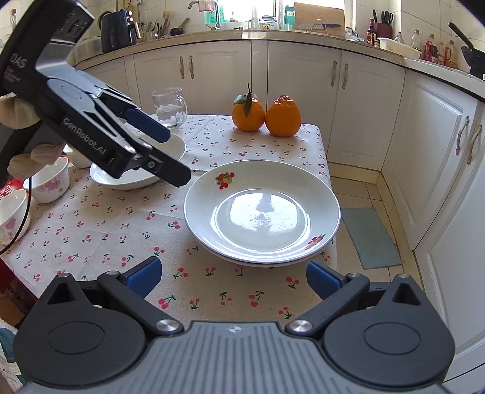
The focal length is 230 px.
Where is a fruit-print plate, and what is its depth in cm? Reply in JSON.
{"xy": [266, 212], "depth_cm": 28.4}
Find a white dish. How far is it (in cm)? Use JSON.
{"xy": [125, 184], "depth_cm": 29.9}
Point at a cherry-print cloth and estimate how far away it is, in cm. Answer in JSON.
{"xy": [96, 229], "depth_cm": 27.0}
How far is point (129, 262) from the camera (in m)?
0.233
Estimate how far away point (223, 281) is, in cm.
21.7
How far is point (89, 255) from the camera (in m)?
0.235
